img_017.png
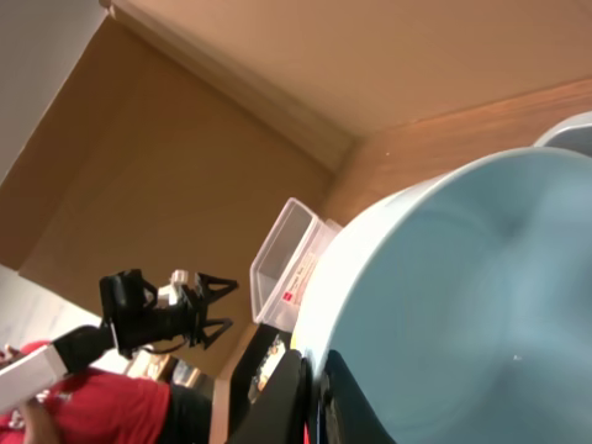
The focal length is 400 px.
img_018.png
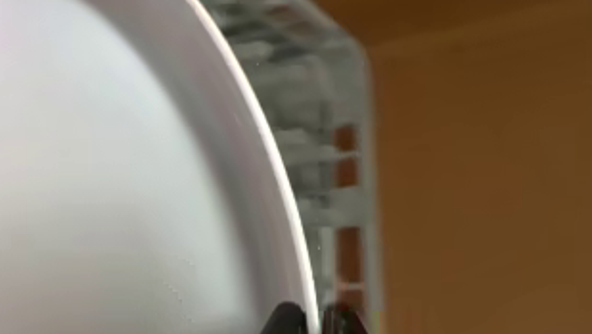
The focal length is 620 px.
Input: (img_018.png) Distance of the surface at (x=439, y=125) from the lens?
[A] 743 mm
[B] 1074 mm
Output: A
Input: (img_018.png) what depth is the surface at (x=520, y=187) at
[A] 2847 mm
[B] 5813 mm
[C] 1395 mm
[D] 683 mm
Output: D
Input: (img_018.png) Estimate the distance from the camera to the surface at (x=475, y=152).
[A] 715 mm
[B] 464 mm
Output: A
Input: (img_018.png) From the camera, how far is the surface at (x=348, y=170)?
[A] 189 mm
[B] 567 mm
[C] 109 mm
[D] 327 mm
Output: B
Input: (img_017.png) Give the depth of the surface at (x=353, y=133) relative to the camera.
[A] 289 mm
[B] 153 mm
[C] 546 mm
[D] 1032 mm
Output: D
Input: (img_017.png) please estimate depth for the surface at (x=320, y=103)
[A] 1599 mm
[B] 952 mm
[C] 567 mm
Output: B
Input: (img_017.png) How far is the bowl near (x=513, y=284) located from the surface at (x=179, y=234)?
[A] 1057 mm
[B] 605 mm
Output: A
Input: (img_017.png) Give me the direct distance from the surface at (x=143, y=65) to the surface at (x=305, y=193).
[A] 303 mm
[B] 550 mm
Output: B
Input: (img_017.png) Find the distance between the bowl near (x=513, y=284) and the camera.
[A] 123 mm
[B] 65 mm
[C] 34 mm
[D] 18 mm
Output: A
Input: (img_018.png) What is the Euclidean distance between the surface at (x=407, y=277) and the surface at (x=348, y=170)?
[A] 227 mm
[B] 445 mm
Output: A
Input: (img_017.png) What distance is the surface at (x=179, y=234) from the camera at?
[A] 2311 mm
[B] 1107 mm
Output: B
